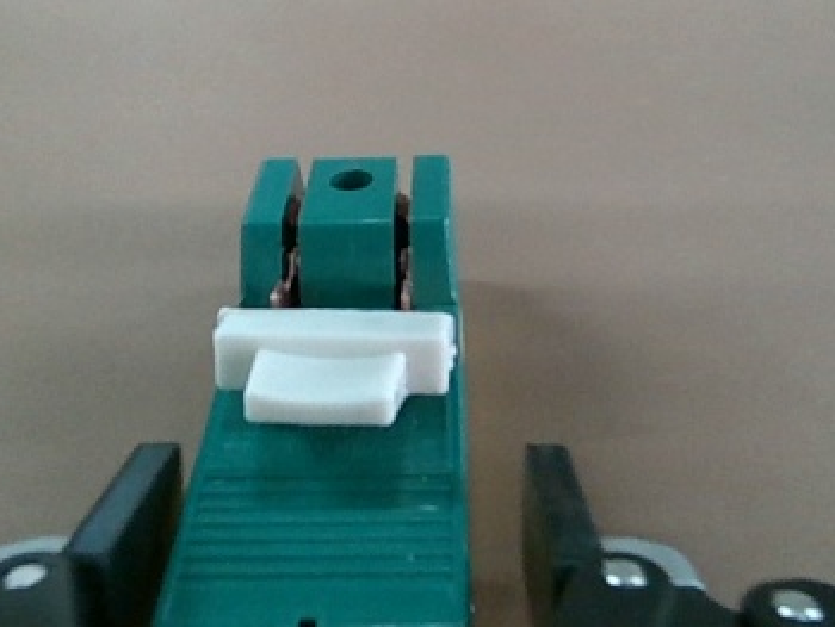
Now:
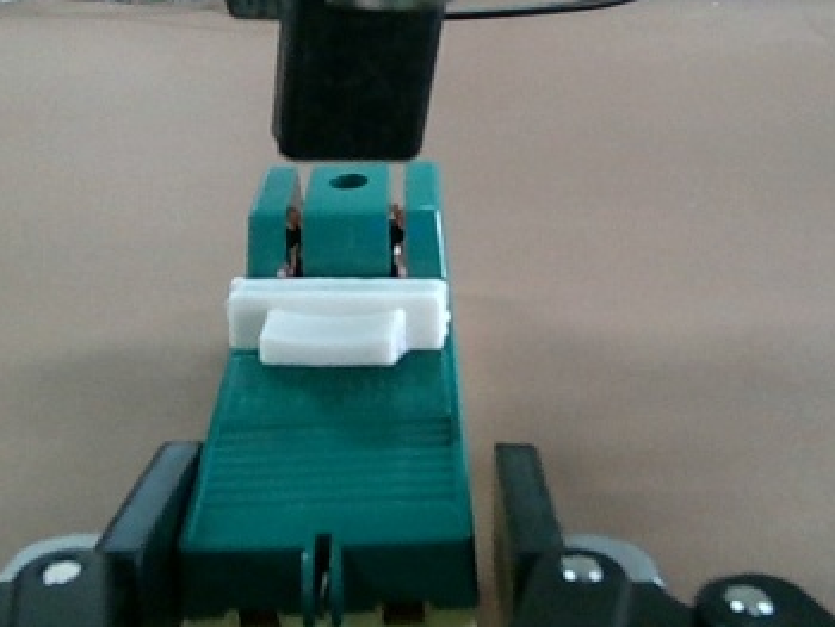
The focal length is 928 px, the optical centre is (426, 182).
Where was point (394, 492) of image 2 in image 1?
[388, 567]
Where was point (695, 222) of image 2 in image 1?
[725, 199]
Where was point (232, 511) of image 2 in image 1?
[211, 585]
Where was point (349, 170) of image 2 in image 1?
[353, 165]
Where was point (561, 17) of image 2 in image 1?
out of view
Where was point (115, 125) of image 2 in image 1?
[118, 65]
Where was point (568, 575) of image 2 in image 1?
on the gripper
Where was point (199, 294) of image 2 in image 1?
[197, 273]
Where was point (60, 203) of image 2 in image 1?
[58, 159]
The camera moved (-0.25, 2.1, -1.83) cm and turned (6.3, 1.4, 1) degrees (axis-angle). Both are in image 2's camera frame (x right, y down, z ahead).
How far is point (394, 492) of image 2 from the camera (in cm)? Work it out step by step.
Match in image 1: (388, 567)
Lens distortion: small
Corrected for the turn = (388, 567) rotated by (-6.3, -1.4, -1) degrees = (371, 694)
Shift in y = 694 - 492 = 202 px
Pixels from centre = 694 - 182 = 512 px
Depth = (focal length * move down - pixels from centre * move ahead) / shift = (928 * 2.1 - 512 * (-1.83)) / 202 = (1948.8 - (-936.96)) / 202 = 2885.76 / 202 = 14.3 cm
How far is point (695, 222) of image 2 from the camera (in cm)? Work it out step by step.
Match in image 1: (725, 199)
Lens distortion: small
Corrected for the turn = (725, 199) rotated by (-6.3, -1.4, -1) degrees = (703, 296)
Shift in y = 296 - 222 = 74 px
Pixels from centre = 296 - 182 = 114 px
Depth = (focal length * move down - pixels from centre * move ahead) / shift = (928 * 2.1 - 114 * (-1.83)) / 74 = (1948.8 - (-208.62)) / 74 = 2157.42 / 74 = 29.2 cm
